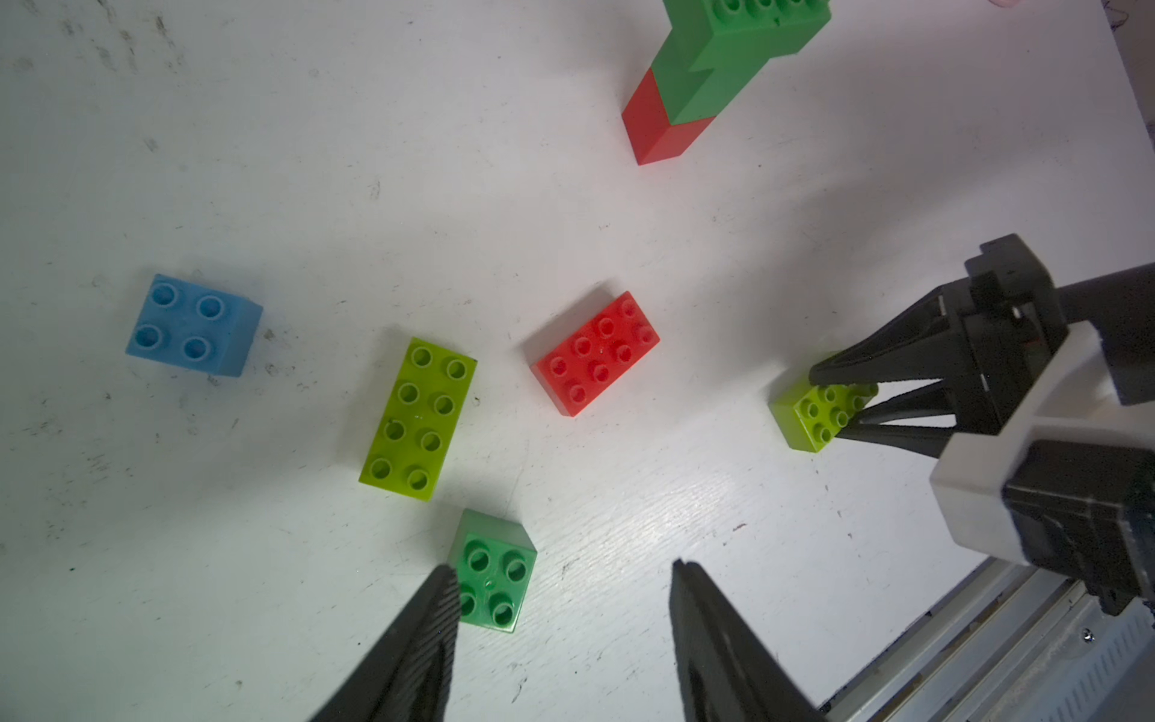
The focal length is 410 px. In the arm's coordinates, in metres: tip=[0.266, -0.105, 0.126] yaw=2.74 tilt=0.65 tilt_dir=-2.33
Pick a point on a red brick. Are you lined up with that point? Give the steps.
Red brick: at (595, 354)
Spot straight below the gripper: (512, 492)
Error right in the image: about 0.039 m
Error up in the image: about 0.067 m
Image right, in the arm's axes = (cos(yaw), sin(yaw)) = (cos(2.74), sin(2.74)) = (-0.920, 0.391)
Image up, in the arm's axes = (-sin(yaw), cos(yaw)) = (-0.391, -0.920)
Move = error right * image right + error up * image up = 0.039 * (-0.920, 0.391) + 0.067 * (-0.391, -0.920) = (-0.062, -0.046) m
New position = tip + move = (0.266, -0.105) + (-0.062, -0.046) = (0.204, -0.151) m
Length of the move = sqrt((-0.062)^2 + (-0.046)^2) = 0.077 m
Lined up (within 0.02 m)? 0.077 >= 0.02, so no
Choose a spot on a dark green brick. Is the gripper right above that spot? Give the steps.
Dark green brick: at (494, 574)
Spot straight below the gripper: (512, 492)
Error right in the image: about -0.012 m
Error up in the image: about -0.023 m
Image right, in the arm's axes = (cos(yaw), sin(yaw)) = (cos(2.74), sin(2.74)) = (-0.920, 0.391)
Image up, in the arm's axes = (-sin(yaw), cos(yaw)) = (-0.391, -0.920)
Move = error right * image right + error up * image up = -0.012 * (-0.920, 0.391) + (-0.023) * (-0.391, -0.920) = (0.020, 0.016) m
New position = tip + move = (0.266, -0.105) + (0.020, 0.016) = (0.286, -0.089) m
Length of the move = sqrt(0.020^2 + 0.016^2) = 0.026 m
Lined up (within 0.02 m)? 0.026 >= 0.02, so no
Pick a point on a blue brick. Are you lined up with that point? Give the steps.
Blue brick: at (195, 324)
Spot straight below the gripper: (512, 492)
Error right in the image: about -0.130 m
Error up in the image: about 0.071 m
Image right, in the arm's axes = (cos(yaw), sin(yaw)) = (cos(2.74), sin(2.74)) = (-0.920, 0.391)
Image up, in the arm's axes = (-sin(yaw), cos(yaw)) = (-0.391, -0.920)
Move = error right * image right + error up * image up = -0.130 * (-0.920, 0.391) + 0.071 * (-0.391, -0.920) = (0.092, -0.116) m
New position = tip + move = (0.266, -0.105) + (0.092, -0.116) = (0.358, -0.221) m
Length of the move = sqrt(0.092^2 + (-0.116)^2) = 0.148 m
Lined up (within 0.02 m)? 0.148 >= 0.02, so no
